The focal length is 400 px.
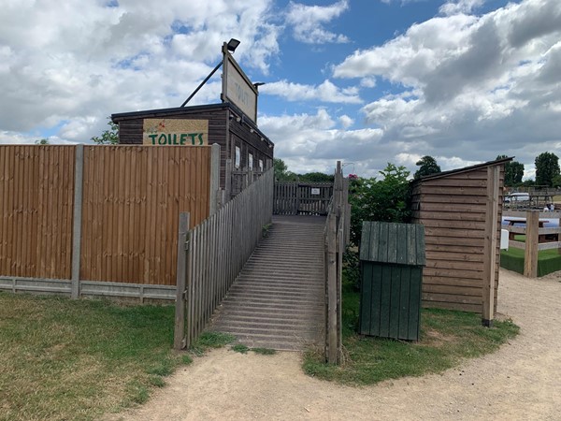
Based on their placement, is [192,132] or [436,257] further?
[192,132]

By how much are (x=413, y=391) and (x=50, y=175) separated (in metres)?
7.15

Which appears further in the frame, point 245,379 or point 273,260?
point 273,260

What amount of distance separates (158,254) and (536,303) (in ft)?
27.3

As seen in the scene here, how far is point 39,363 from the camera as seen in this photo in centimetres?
447

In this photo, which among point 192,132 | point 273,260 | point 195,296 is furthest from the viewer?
point 192,132

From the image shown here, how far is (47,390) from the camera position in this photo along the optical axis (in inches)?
150

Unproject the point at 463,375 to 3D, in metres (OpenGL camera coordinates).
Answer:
(2.22, -2.00, -4.80)

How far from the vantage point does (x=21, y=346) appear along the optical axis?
16.1ft

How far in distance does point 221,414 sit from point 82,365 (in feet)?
6.08

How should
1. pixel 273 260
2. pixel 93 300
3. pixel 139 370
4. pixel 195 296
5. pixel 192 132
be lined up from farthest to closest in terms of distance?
pixel 192 132 > pixel 273 260 > pixel 93 300 > pixel 195 296 > pixel 139 370

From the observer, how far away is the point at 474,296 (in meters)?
7.90

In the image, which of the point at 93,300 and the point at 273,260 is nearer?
the point at 93,300

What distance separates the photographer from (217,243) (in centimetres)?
639

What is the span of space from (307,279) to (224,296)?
1.75m

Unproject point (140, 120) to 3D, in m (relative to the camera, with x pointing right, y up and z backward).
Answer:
(-4.42, 2.85, -12.52)

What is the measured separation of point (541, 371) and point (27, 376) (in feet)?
19.9

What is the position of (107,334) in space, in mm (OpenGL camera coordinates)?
(-2425, -1732, -5539)

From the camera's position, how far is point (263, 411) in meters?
3.79

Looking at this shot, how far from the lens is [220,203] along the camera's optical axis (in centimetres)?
709

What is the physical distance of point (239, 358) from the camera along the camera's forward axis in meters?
5.06

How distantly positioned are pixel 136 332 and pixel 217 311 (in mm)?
1326

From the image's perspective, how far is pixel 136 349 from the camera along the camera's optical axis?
503 cm
